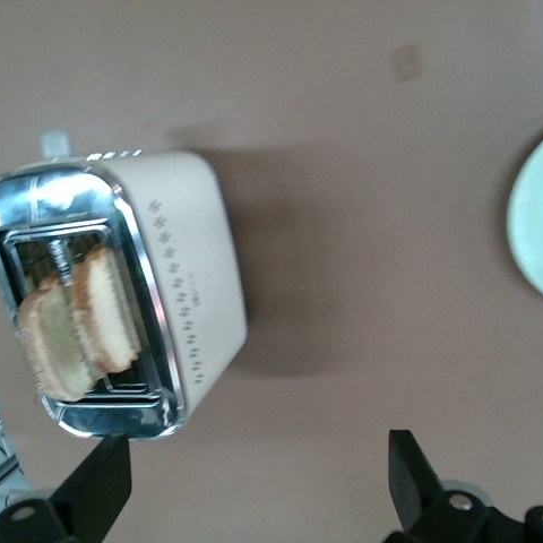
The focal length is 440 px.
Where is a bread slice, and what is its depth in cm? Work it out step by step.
Pixel: (106, 333)
Edge pixels: (85, 259), (118, 371)
Apparent size = √((118 − 85)² + (371 − 259)²) = 117 px
True size ≈ 9.4 cm
Depth = focal length × true size / apparent size = 440 × 9.4 / 117 = 35.4 cm
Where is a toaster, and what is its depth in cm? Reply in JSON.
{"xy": [148, 206], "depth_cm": 34.6}
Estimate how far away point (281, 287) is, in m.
0.509
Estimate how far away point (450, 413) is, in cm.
50.9
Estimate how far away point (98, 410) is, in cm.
39.4
